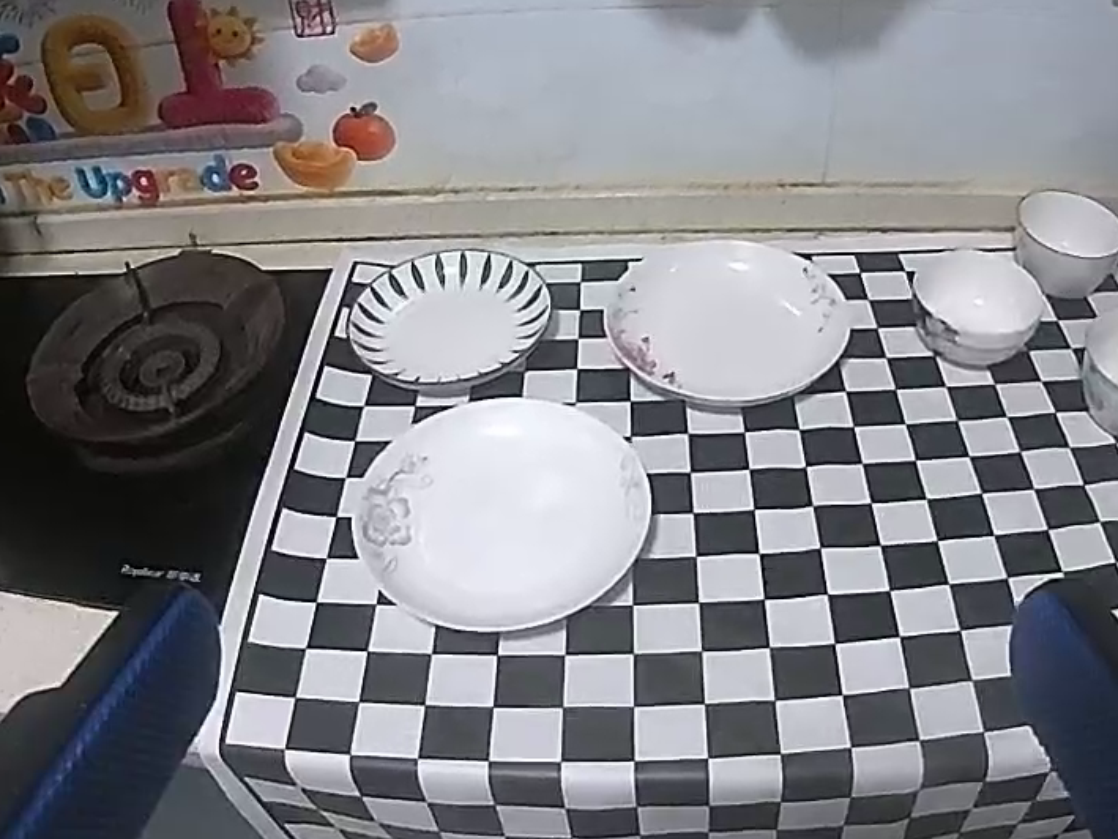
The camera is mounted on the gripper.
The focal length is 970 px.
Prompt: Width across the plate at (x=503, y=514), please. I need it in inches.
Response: about 8.3 in

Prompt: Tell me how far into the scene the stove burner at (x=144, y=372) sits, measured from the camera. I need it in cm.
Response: about 78.1 cm

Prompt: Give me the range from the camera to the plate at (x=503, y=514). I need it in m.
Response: about 0.680 m

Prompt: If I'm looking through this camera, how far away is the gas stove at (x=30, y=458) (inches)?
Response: about 28.4 in

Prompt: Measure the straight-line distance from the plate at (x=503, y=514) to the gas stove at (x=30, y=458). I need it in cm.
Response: about 42.6 cm

